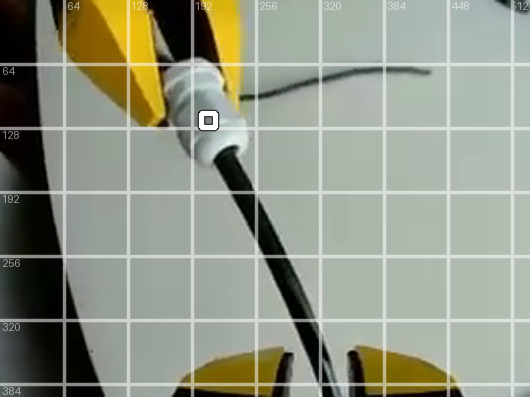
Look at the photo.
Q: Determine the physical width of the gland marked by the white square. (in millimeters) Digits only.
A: 18
